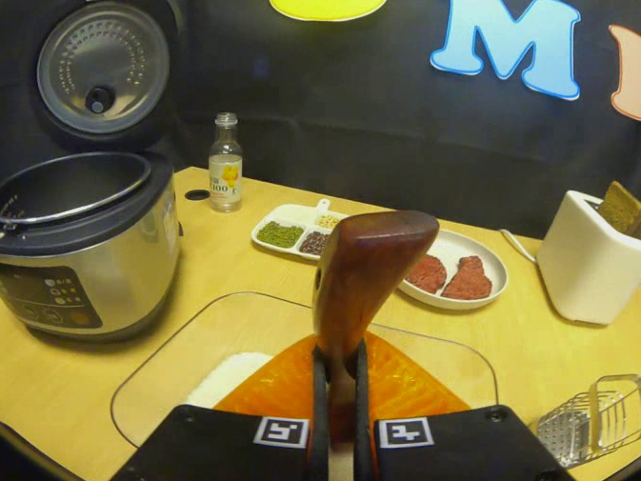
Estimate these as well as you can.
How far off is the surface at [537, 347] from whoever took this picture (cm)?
~30.1 cm

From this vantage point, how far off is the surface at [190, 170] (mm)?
~787 mm

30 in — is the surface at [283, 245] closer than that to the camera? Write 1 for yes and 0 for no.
1

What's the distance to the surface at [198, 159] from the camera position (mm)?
~772 mm

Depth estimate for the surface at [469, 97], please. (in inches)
~22.4 in

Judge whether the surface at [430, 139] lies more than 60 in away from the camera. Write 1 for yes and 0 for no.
0

